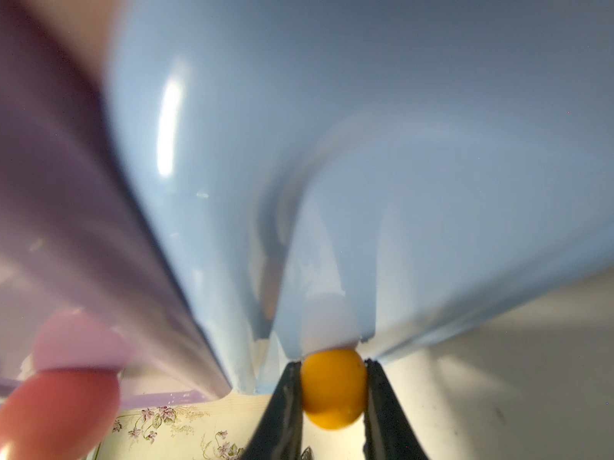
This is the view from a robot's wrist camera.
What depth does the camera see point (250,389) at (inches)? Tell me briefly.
In camera coordinates, point (250,389) has a depth of 5.6 inches.

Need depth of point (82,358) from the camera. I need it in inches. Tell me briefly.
Along the camera's viewing axis, point (82,358) is 3.4 inches out.

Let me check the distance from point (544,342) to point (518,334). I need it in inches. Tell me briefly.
The distance separating point (544,342) and point (518,334) is roughly 0.2 inches.

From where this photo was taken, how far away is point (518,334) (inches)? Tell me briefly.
The camera is separated from point (518,334) by 2.1 inches.

